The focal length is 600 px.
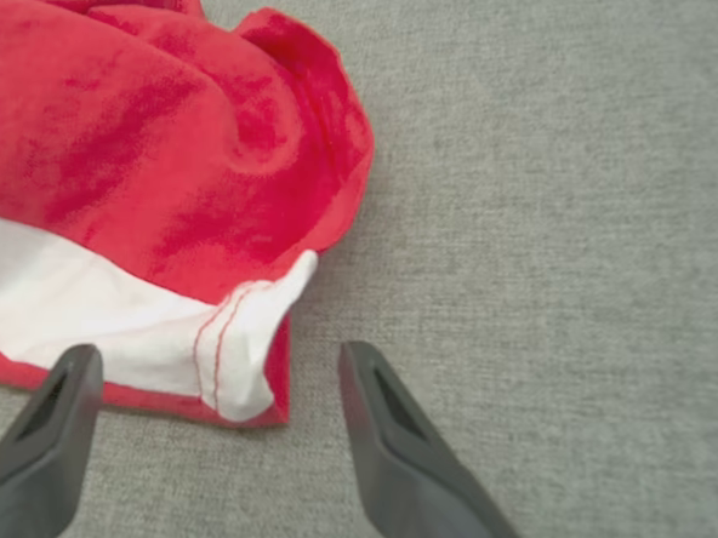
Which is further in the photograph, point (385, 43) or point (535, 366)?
point (385, 43)

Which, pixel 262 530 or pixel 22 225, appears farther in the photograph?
pixel 22 225

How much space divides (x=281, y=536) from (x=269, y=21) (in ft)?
0.488

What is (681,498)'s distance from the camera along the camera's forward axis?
0.115 meters

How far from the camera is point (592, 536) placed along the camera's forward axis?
112 mm

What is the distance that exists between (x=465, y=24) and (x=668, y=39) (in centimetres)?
5.8

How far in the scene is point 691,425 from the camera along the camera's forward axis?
0.402 feet

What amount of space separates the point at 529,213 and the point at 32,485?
12.7cm

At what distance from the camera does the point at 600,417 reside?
125mm

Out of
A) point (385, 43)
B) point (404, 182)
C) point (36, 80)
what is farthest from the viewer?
point (385, 43)

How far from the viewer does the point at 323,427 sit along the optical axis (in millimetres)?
128

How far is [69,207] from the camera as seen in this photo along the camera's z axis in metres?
0.147

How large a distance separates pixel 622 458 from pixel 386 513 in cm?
5.4

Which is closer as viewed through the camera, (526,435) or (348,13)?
(526,435)

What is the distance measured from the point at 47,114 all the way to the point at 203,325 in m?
0.073

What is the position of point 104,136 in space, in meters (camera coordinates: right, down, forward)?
(-0.064, -0.035, 0.145)

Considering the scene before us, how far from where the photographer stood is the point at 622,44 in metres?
0.198

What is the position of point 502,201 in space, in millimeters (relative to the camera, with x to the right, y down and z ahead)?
(34, -16, 162)

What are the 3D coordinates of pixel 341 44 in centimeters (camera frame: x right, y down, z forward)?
(-0.7, -7.9, 22.3)

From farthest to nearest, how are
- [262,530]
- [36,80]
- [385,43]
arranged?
[385,43] > [36,80] > [262,530]

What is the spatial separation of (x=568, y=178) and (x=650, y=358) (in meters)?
0.051

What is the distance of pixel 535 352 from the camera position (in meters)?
0.134

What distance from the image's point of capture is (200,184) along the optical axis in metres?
0.144
